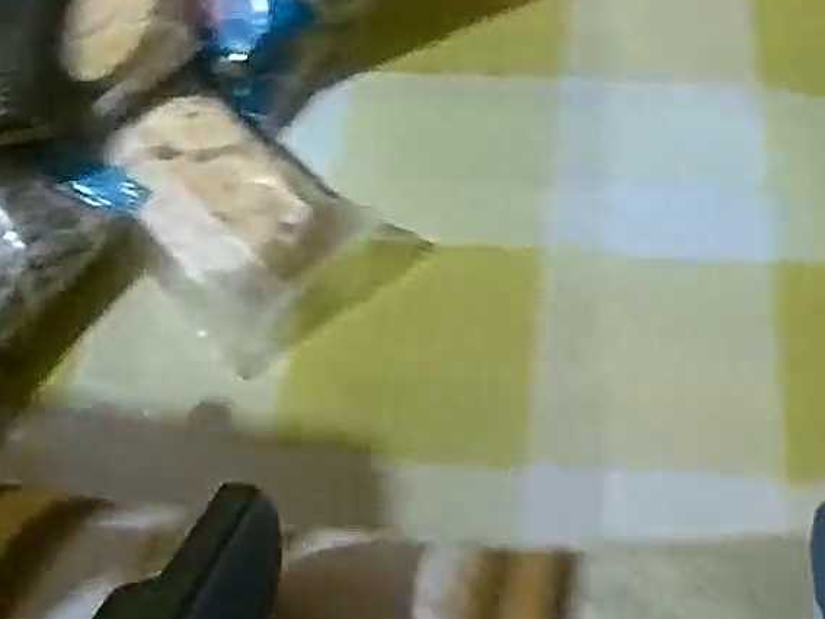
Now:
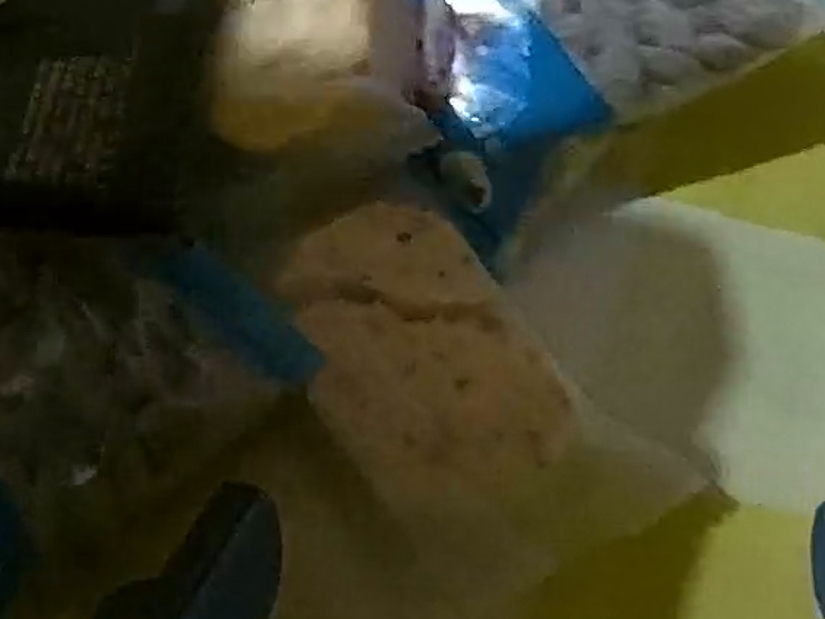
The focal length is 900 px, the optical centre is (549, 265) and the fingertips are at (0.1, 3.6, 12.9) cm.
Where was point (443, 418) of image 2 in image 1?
[221, 214]
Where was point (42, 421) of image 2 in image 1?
out of view
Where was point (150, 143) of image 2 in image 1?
[28, 80]
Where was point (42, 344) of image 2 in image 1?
out of view
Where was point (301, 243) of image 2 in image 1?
[128, 130]
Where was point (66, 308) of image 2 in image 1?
out of view
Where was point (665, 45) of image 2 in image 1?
out of view
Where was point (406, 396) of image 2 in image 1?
[197, 205]
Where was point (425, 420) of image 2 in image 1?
[210, 217]
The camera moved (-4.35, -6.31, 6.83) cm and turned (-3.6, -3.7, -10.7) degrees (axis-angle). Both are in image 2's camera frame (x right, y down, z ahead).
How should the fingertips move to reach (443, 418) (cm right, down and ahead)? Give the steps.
Same point in image 1: (221, 214)
Lens distortion: small
Without the rotation = (221, 214) rotated by (3.6, 3.7, 10.7) degrees = (303, 105)
Shift in y = 105 - 418 = -313 px
Pixels from centre = 105 - 265 = -160 px
Depth = (focal length * move down - pixels from centre * move ahead) / shift = (900 * (-6.31) - (-160) * 6.83) / (-313) = (-5679 - (-1092.8)) / (-313) = -4586.2 / (-313) = 14.7 cm
Right of the camera = (x - centre x) * depth / focal length = (443 - 549) * 14.7 / 900 = -1.7 cm
Down from the camera = (y - centre y) * depth / focal length = (418 - 265) * 14.7 / 900 = 2.5 cm
Offset = (right, down, depth) - fingertips = (-1.7, 2.5, 14.7) - (0.1, 3.6, 12.9) = (-1.8, -1.1, 1.8) cm
Between the fingers? no
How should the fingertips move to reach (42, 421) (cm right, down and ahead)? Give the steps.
Same point in image 1: out of view, so can't triangulate
Depth by eye ≈ 13.1 cm
Right of the camera ≈ -8.4 cm
Down from the camera ≈ 2.6 cm
Offset = (right, down, depth) - fingertips = (-8.4, 2.6, 13.1) - (0.1, 3.6, 12.9) = (-8.5, -1.0, 0.2) cm
Between the fingers? no
